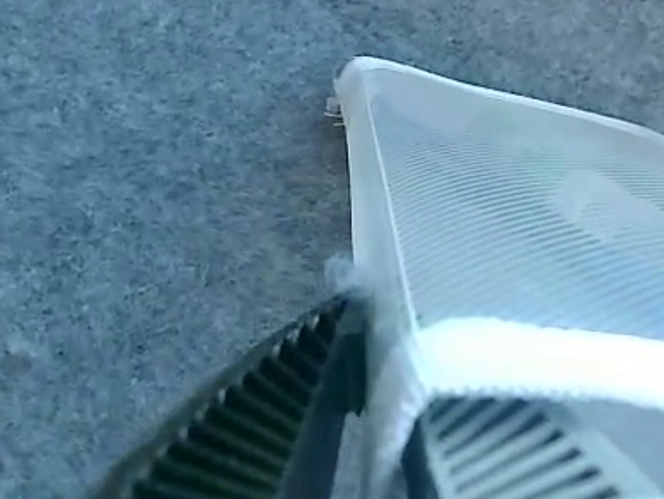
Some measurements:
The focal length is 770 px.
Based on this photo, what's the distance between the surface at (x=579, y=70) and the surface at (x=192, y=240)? 6.6 inches
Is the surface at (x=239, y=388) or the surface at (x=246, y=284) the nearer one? the surface at (x=239, y=388)
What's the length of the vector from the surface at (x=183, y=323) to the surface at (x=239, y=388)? 7.1 inches
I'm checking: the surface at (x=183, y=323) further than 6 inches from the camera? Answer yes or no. yes
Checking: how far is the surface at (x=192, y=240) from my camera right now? 11.4 inches
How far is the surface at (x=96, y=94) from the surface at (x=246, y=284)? 3.8 inches
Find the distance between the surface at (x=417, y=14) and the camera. 12.1 inches
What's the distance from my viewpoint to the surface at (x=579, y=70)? 11.9 inches
